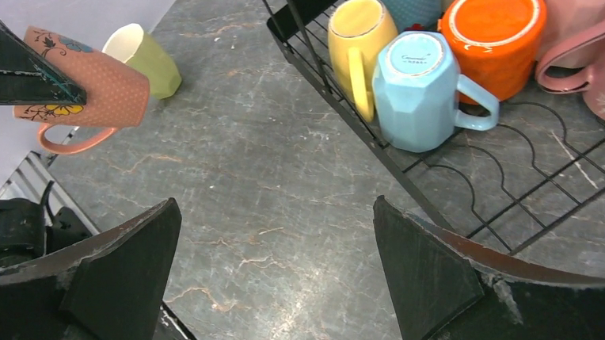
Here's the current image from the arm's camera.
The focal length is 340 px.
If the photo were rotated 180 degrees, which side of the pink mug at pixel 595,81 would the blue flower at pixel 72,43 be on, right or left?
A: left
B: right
B: right
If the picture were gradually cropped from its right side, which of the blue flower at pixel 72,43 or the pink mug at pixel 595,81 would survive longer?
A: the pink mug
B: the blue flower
B: the blue flower
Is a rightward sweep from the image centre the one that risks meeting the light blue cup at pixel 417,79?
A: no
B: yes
B: yes
